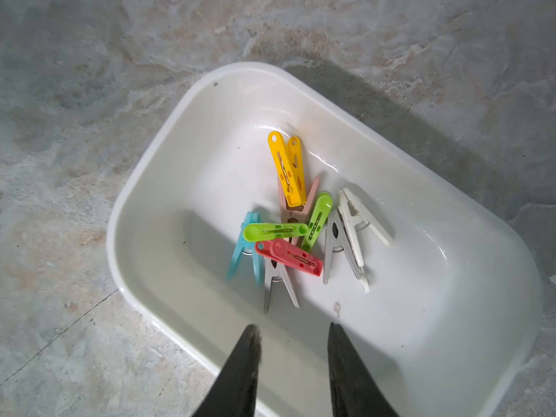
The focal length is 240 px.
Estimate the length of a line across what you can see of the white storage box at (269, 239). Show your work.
Real span: about 24.9 cm
Opposite edges: (145, 153), (500, 399)
Span in pixels = sqrt((500 - 145)^2 + (399 - 153)^2) = 432 px
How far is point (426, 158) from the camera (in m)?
0.21
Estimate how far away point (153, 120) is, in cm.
21.6
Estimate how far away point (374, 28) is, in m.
0.22
